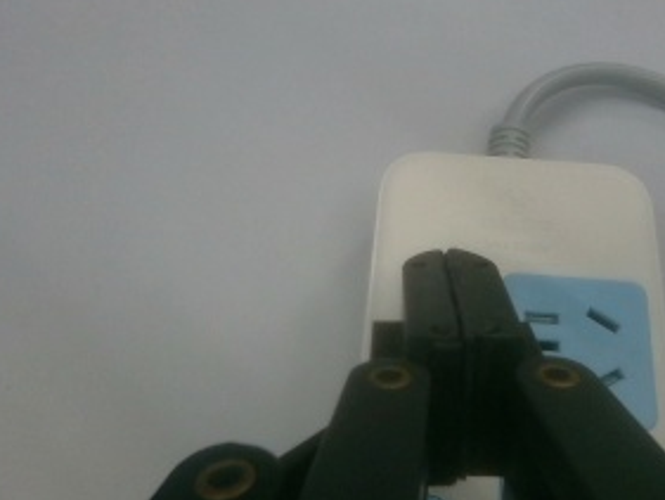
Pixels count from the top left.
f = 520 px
Operator: For this image, determine the depth of pixel [270, 245].
[A] 16.3 centimeters [B] 28.8 centimeters
Robot: A
Operator: What is the distance between pixel [98, 5] and the white plastic power strip at [559, 228], measured point to point?
[A] 10.5 centimeters [B] 19.2 centimeters [C] 5.8 centimeters
Robot: B
Operator: Can you estimate how far pixel [223, 283] is from pixel [621, 351]?
[A] 11.1 centimeters [B] 20.5 centimeters
Robot: A
Operator: From the viewpoint of this shot, is the white plastic power strip at [559, 228] under 27 centimeters away?
[A] Yes [B] No
Robot: A
Operator: Estimate the camera's range to pixel [223, 283].
[A] 34.0 centimeters [B] 16.0 centimeters
Robot: B
